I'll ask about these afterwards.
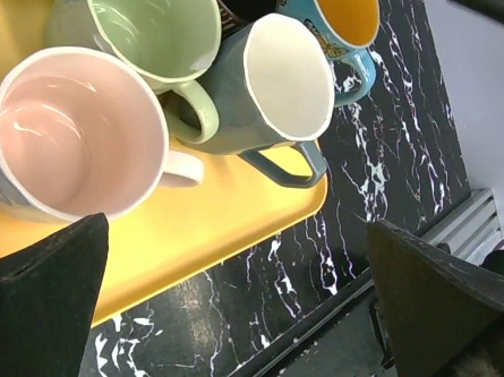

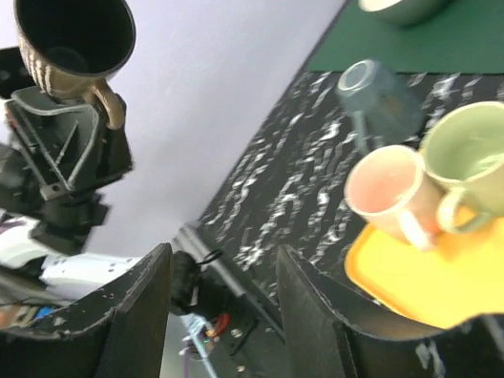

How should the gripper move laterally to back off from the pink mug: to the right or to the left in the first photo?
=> Right.
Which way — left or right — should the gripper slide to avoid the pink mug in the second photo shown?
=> Left.
